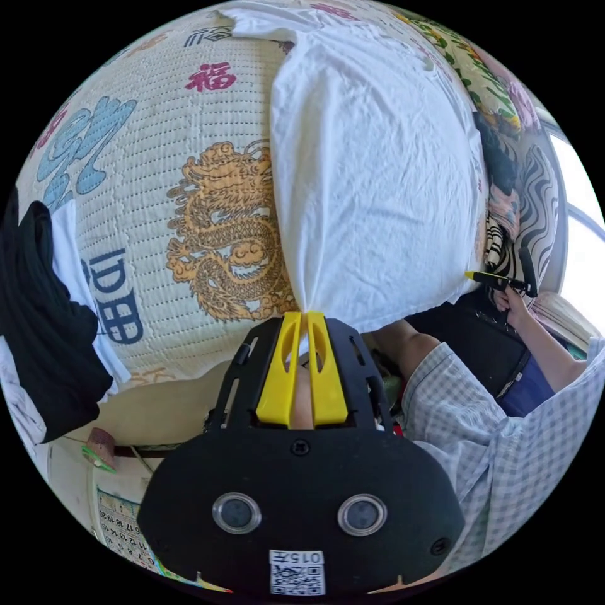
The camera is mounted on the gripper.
[request] Guess how far the spot at [317, 381] is from the lens. No need to be exact.
[reply] Approximately 3 inches.
[request] Depth reading at the spot at [307, 285]? No need to be exact.
[reply] Approximately 6 inches.
[request] dist the spot at [307, 285] to the spot at [275, 153]? No need to be exact.
[reply] Approximately 5 inches.
[request] Pick the nearer of the spot at [153, 351] and the spot at [362, 457].
[reply] The spot at [362, 457].
